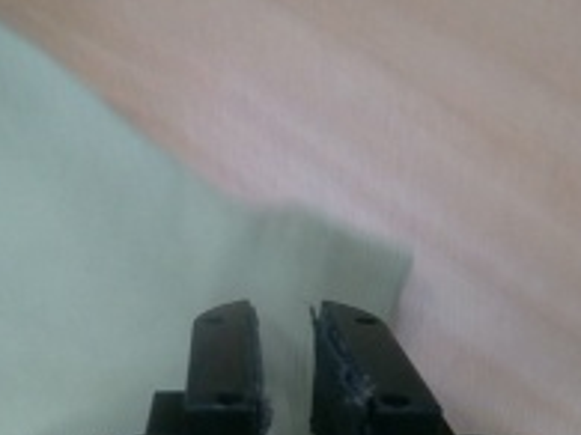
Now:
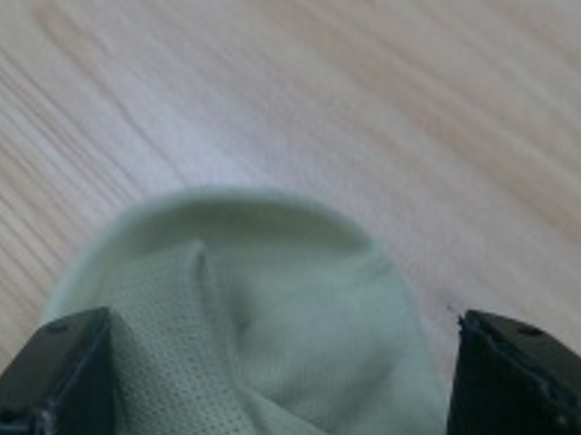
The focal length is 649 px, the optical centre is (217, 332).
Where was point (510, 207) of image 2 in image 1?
out of view
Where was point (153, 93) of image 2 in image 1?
out of view
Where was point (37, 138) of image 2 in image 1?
out of view
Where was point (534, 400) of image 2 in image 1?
on the gripper
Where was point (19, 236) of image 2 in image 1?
out of view
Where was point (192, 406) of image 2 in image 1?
out of view
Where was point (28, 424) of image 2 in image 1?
on the gripper
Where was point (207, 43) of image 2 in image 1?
out of view
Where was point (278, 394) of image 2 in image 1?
out of view
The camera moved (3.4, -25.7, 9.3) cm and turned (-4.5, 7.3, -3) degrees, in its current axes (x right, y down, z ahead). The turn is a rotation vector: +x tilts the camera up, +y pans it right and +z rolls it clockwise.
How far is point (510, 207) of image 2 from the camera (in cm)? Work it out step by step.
Match in image 1: out of view, so can't triangulate
Estimated depth ≈ 13.3 cm
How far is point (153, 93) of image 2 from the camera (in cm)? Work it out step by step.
Match in image 1: out of view, so can't triangulate
Estimated depth ≈ 14.0 cm
